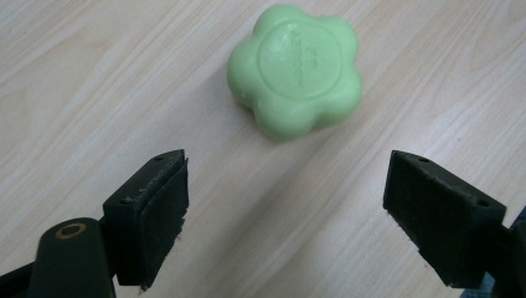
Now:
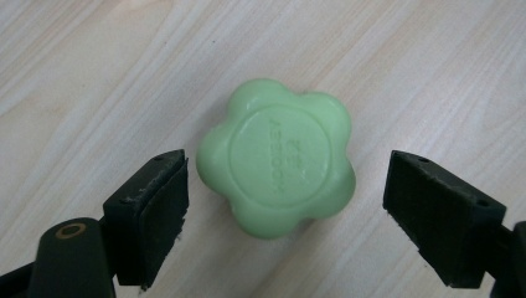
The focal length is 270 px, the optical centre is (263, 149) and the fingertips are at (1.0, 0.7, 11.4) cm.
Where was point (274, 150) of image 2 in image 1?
[295, 54]
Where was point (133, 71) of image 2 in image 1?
[170, 14]
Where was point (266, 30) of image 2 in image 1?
out of view
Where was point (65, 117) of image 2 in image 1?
[107, 50]
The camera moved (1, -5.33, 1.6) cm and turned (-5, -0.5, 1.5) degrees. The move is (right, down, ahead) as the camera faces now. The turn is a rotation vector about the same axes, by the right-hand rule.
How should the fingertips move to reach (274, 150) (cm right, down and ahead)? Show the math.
Match in image 1: (295, 54)
Lens distortion: small
Without the rotation = (295, 54) rotated by (5, 0.5, -1.5) degrees = (296, 26)
Shift in y = 26 - 150 = -124 px
Pixels from centre = 26 - 149 = -123 px
Depth = (focal length * move down - pixels from centre * move ahead) / shift = (270 * (-5.33) - (-123) * 1.6) / (-124) = (-1439.1 - (-196.8)) / (-124) = -1242.3 / (-124) = 10.0 cm
Right of the camera = (x - centre x) * depth / focal length = (274 - 263) * 10.0 / 270 = 0.4 cm
Down from the camera = (y - centre y) * depth / focal length = (150 - 149) * 10.0 / 270 = 0.0 cm
From the fingertips = (right, down, depth) - fingertips = (0.4, 0.0, 10.0) - (1.0, 0.7, 11.4) = (-0.6, -0.7, -1.4) cm
Between the fingers? maybe
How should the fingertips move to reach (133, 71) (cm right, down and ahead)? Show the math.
Match in image 1: (170, 14)
Lens distortion: small
Without the rotation = (170, 14) rotated by (5, 0.5, -1.5) degrees = (164, -14)
Shift in y = -14 - 71 = -85 px
Pixels from centre = -14 - 149 = -163 px
Depth = (focal length * move down - pixels from centre * move ahead) / shift = (270 * (-5.33) - (-163) * 1.6) / (-85) = (-1439.1 - (-260.8)) / (-85) = -1178.3 / (-85) = 13.9 cm
Right of the camera = (x - centre x) * depth / focal length = (133 - 263) * 13.9 / 270 = -6.7 cm
Down from the camera = (y - centre y) * depth / focal length = (71 - 149) * 13.9 / 270 = -4.0 cm
From the fingertips = (right, down, depth) - fingertips = (-6.7, -4.0, 13.9) - (1.0, 0.7, 11.4) = (-7.7, -4.7, 2.5) cm
Between the fingers? no
